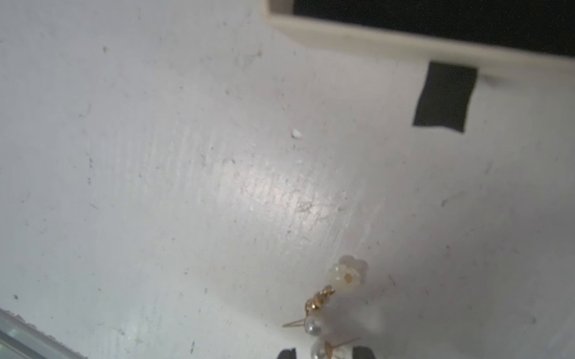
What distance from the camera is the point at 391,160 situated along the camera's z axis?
0.294 ft

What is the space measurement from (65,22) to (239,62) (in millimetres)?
69

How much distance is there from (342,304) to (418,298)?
2.5 centimetres

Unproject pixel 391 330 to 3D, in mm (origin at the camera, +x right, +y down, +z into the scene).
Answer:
(35, 47, 101)

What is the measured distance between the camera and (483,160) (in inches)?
3.26

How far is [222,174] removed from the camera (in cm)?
10.6

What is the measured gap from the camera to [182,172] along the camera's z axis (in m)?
0.111

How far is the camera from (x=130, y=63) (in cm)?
10.6

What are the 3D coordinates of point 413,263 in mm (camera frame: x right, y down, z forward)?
(40, 25, 94)

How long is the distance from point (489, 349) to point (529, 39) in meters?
0.085

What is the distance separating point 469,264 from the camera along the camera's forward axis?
0.294 feet

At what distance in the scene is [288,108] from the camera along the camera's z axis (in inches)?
3.72

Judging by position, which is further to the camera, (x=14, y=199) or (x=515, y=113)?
(x=14, y=199)

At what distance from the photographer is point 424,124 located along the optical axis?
0.085 m

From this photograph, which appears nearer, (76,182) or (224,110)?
(224,110)

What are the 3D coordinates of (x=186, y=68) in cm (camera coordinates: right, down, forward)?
(-3.4, -3.4, 10.1)

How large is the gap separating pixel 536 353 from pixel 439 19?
0.096 metres

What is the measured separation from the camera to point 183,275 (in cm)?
12.2

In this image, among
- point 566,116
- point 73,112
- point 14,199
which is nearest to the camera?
point 566,116

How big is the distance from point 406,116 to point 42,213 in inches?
6.09

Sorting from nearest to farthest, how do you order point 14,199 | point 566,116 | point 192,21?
point 566,116, point 192,21, point 14,199

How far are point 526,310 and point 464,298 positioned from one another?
17 mm

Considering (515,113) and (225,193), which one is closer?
(515,113)
